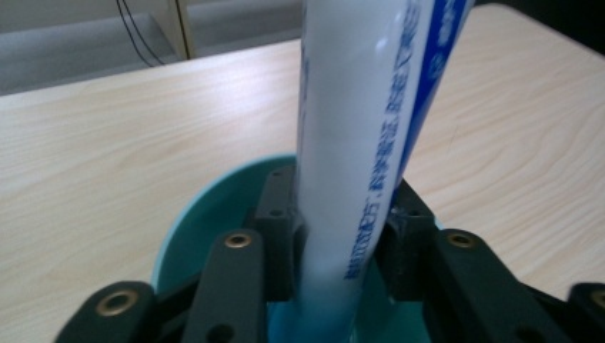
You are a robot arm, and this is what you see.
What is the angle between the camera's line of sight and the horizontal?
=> 52 deg
